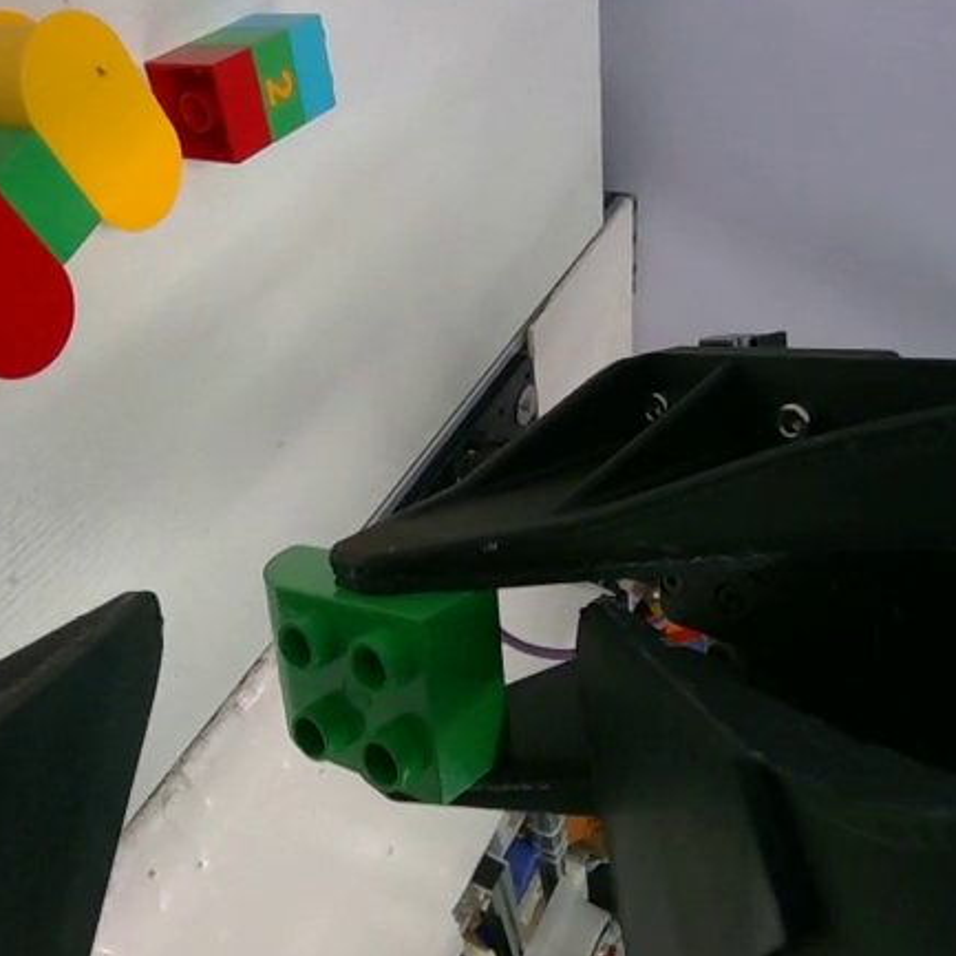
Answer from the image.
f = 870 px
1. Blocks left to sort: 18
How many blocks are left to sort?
18 blocks
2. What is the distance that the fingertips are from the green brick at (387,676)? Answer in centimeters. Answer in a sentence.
The gap between the jaw tips and the green brick at (387,676) is about 2.1 cm.
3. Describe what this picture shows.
A black robotic gripper holds a green toy brick above a white table, with red, green, yellow and blue toy blocks lying nearby and a cluttered area in the background.
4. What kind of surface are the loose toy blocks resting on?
They are resting on a flat white tabletop.
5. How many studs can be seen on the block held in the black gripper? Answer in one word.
Four
